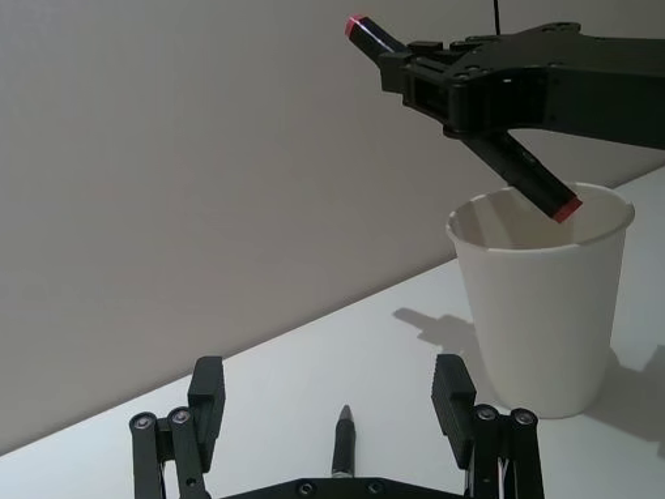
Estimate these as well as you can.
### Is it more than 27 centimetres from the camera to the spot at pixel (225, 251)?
yes

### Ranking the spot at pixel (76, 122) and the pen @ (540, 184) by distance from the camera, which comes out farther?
the spot at pixel (76, 122)

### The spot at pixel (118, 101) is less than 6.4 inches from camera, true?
no

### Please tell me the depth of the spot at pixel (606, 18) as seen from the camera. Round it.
49 centimetres

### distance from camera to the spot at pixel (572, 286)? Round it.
25 centimetres

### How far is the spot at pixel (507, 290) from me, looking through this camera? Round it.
26 centimetres

